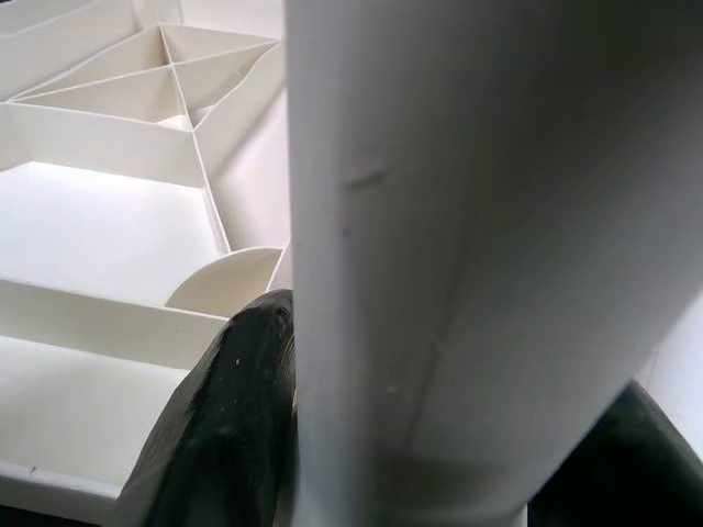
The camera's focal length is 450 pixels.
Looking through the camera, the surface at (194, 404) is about 5.9 centimeters away.
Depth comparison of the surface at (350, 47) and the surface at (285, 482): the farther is the surface at (285, 482).
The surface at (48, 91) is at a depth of 26.1 centimeters.
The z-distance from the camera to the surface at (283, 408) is 6.7 centimeters.
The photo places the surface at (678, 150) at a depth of 4.7 centimeters.
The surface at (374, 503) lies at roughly 6.1 centimeters from the camera.
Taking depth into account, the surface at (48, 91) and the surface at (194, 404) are 28.3 centimeters apart.
